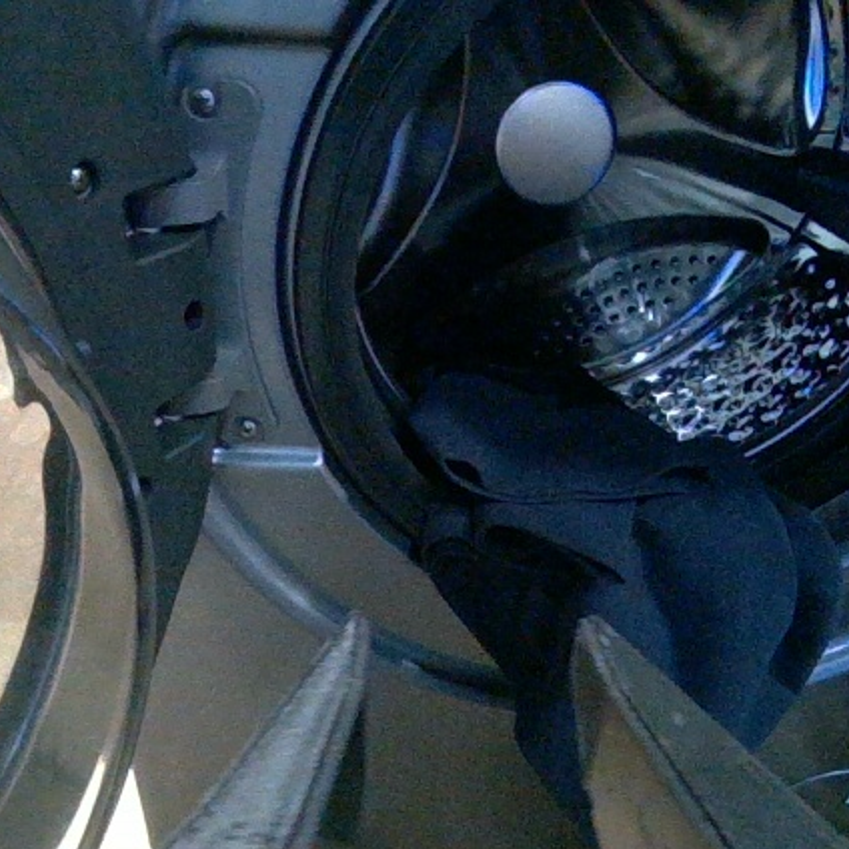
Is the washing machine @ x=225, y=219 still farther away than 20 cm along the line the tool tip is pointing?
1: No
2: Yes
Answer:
2: Yes
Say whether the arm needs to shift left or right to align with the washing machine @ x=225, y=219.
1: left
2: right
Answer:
1: left
